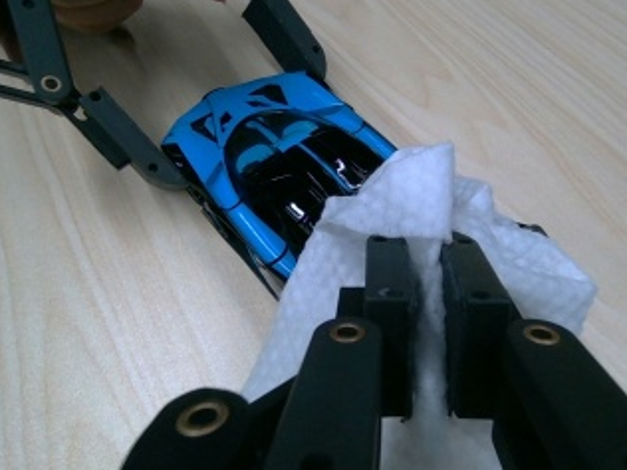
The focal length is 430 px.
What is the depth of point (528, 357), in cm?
6.3
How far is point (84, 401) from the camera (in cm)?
12.9
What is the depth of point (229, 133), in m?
0.153
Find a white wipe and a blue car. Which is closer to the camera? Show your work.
White wipe: pixel (417, 203), depth: about 9.8 cm
Blue car: pixel (274, 147), depth: about 15.1 cm
Compare the depths: 9.8 < 15.1
Closer: white wipe
